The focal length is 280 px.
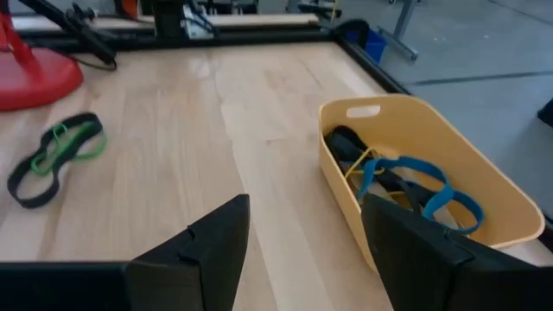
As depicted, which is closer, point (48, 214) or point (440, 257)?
point (440, 257)

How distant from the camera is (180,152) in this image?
35.6 centimetres

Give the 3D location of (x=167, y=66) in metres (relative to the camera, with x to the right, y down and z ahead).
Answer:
(-0.204, -0.168, 0.512)

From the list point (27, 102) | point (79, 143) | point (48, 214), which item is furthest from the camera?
point (27, 102)

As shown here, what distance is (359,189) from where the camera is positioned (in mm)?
323

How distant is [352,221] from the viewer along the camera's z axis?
0.272 metres

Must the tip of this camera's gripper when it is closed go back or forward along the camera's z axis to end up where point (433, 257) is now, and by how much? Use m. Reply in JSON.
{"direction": "back", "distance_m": 0.044}

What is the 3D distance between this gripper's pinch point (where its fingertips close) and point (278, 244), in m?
0.180

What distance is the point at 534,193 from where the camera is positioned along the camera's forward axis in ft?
5.060

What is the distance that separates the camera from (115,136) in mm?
366

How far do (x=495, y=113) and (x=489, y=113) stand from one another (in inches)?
2.01

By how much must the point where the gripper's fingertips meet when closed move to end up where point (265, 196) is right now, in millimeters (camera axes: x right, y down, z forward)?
(-25, 25, 209)

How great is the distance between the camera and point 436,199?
27.7cm

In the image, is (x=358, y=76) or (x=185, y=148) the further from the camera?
(x=358, y=76)

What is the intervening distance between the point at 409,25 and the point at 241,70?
3584 millimetres

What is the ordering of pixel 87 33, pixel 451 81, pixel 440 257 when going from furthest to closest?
pixel 451 81 → pixel 87 33 → pixel 440 257

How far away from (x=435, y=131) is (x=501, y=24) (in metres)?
4.620

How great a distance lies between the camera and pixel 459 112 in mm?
2061

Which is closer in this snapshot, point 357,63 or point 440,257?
point 440,257

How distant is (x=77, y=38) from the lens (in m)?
0.473

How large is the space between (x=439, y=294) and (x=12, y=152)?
44.7 centimetres

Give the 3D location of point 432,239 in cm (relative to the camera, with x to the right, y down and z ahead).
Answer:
(3.8, 2.0, 6.9)

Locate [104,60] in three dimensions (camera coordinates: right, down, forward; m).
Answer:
(-0.306, -0.170, 0.487)

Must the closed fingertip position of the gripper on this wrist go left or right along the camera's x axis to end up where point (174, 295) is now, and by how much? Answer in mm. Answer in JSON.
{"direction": "left", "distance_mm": 28}

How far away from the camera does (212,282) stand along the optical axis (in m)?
0.066

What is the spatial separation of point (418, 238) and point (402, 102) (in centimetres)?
31.6

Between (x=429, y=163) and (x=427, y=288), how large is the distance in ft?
0.988
